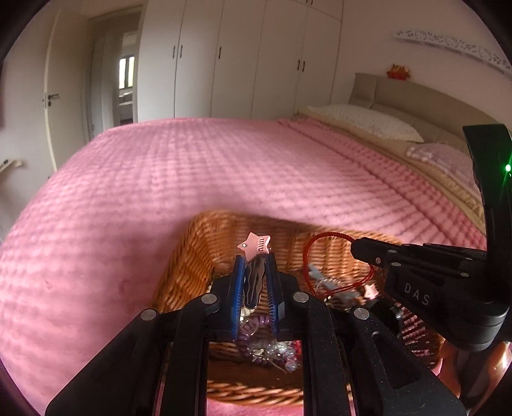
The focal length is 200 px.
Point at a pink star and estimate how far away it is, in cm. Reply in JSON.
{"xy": [254, 249], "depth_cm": 13.1}
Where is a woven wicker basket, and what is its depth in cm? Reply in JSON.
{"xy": [192, 256], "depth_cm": 18.2}
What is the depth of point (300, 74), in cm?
167.3
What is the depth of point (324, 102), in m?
1.95
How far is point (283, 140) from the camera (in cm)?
78.1
